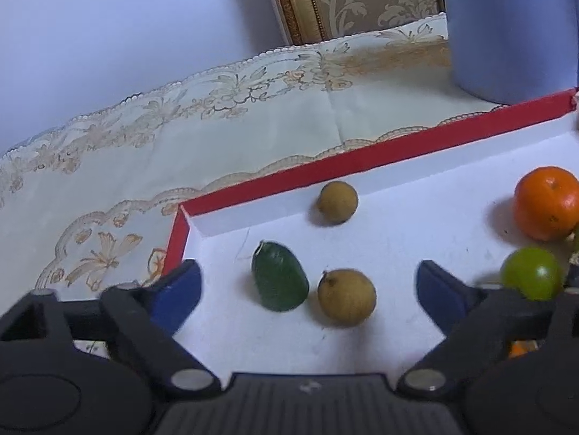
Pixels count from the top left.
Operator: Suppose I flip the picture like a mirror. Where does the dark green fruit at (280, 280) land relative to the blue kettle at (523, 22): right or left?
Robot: Right.
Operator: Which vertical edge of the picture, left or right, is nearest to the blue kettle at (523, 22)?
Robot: Right.
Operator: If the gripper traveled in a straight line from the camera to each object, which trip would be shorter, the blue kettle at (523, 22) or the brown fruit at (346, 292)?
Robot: The brown fruit.
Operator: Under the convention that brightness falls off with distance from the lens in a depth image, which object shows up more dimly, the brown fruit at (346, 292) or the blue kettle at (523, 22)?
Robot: The blue kettle.
